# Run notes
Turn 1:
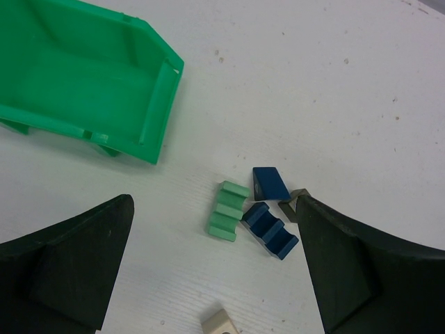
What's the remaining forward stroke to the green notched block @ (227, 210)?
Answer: Around 78 millimeters
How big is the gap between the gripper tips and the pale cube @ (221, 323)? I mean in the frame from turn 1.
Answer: Around 178 millimeters
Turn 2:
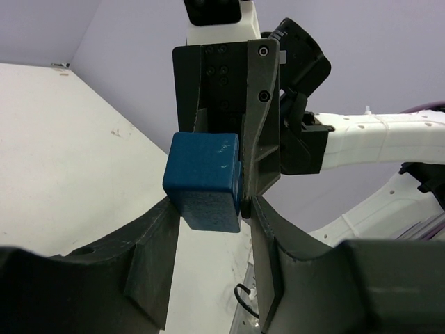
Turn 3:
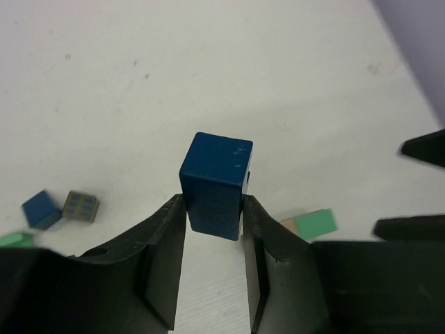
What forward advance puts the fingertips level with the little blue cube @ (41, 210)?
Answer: Around 82 millimeters
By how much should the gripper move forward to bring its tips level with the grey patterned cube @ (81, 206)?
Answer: Around 88 millimeters
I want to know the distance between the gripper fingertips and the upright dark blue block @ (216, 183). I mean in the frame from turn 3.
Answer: Around 39 millimeters
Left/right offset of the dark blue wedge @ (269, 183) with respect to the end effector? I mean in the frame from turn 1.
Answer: Right: 58 millimeters
